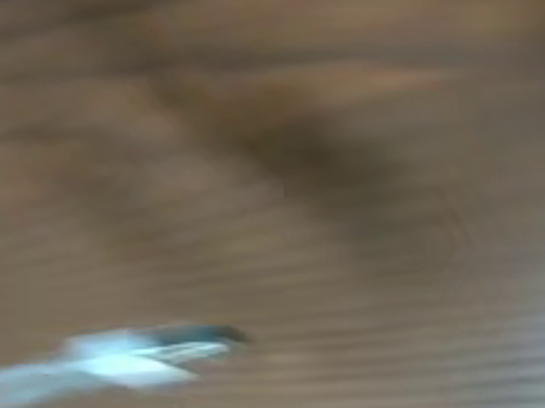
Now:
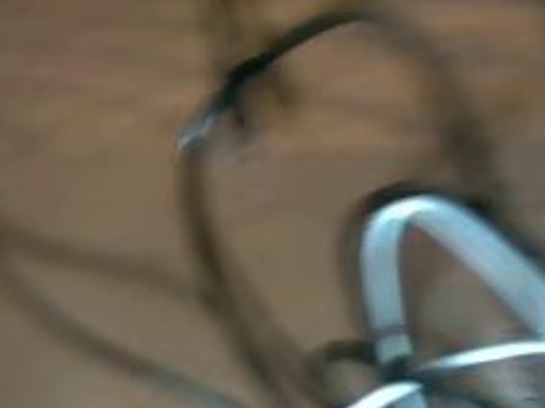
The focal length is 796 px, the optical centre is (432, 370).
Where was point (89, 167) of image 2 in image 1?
[24, 222]
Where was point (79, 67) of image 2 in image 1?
out of view
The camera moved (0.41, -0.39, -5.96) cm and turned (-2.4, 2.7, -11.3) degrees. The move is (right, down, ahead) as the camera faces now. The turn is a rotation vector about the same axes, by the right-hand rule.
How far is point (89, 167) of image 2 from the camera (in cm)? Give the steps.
Match in image 1: (24, 222)
Lens distortion: small
With the camera's turn undone = (24, 222) rotated by (2.4, -2.7, 11.3) degrees = (13, 99)
Disparity in x = 13 - 89 = -76 px
Pixels from centre = 13 - 432 = -419 px
Depth = (focal length * move right - pixels from centre * move ahead) / disparity = (796 * 0.41 - (-419) * (-5.96)) / (-76) = (326.36 - 2497.24) / (-76) = -2170.88 / (-76) = 28.6 cm
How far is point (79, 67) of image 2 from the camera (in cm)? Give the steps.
Match in image 1: out of view, so can't triangulate
Depth ~ 27.5 cm
